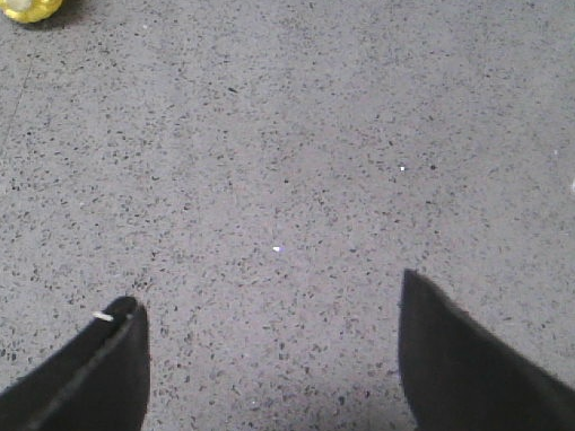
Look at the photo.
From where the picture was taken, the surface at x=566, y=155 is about three hundred twenty-five millimetres away.
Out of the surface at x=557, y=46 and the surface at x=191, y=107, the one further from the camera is the surface at x=557, y=46.
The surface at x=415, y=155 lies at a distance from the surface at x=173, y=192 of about one hundred thirty-seven millimetres.
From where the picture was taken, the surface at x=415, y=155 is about three hundred sixteen millimetres away.
